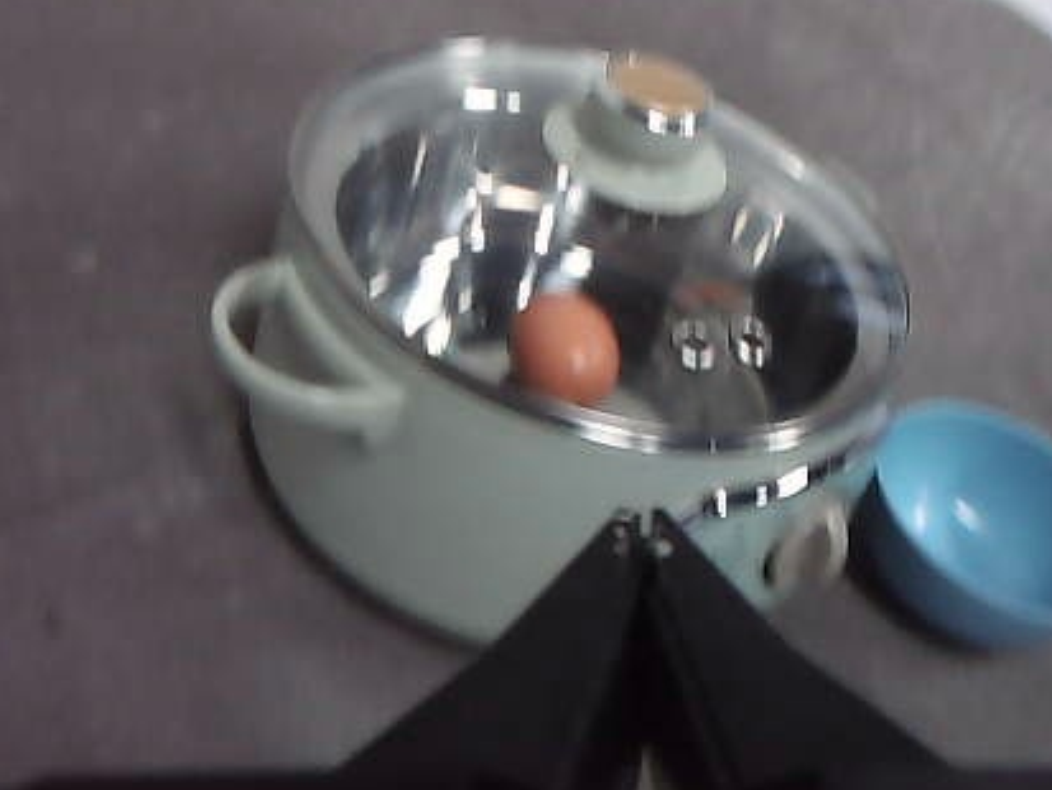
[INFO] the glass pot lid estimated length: 0.24 metres.
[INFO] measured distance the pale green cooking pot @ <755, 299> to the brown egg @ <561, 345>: 0.11 metres.
